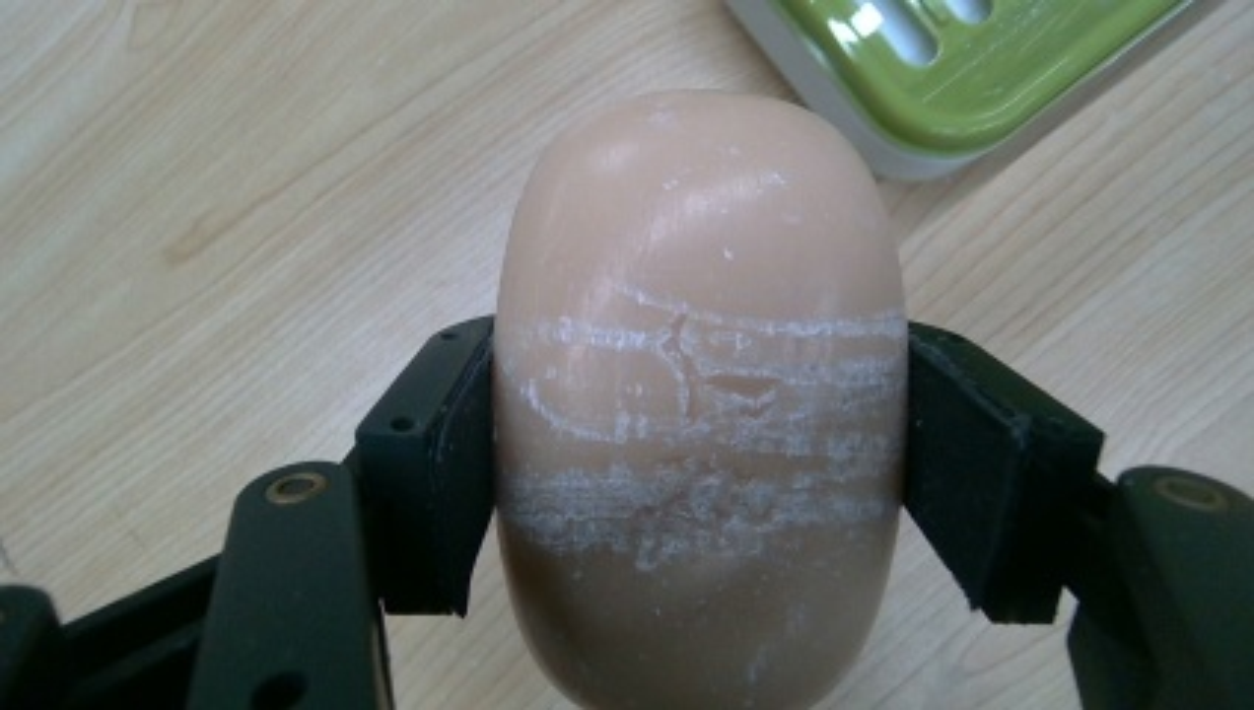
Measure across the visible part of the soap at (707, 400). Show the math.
Real size ≈ 5.2 cm
Edge pixels: (495, 400), (903, 400)
Apparent size = 903 - 495 = 408 px
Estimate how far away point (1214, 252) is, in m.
0.165
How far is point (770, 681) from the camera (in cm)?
8.1
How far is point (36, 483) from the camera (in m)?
0.178
